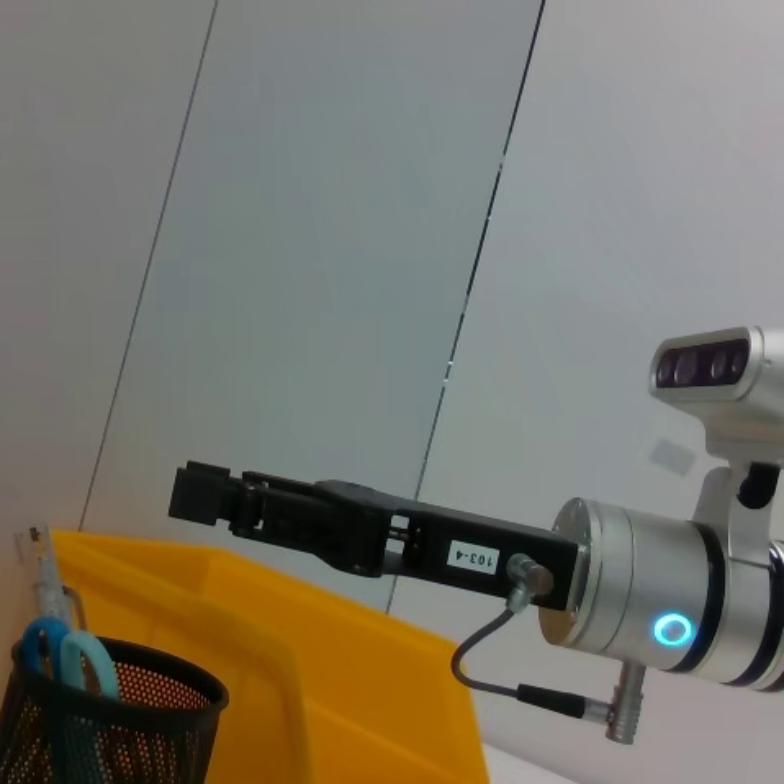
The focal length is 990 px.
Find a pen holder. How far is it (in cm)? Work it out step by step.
Pixel: (61, 734)
Edge pixels: (2, 711), (220, 711)
Size in pixels = 220 - 2 = 218 px
Physical size ≈ 7.7 cm
Distance from the camera = focal length × physical size / size in pixels = 990 × 7.7 / 218 = 35.0 cm
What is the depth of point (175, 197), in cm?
58.0
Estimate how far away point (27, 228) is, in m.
0.500
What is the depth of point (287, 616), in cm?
58.5
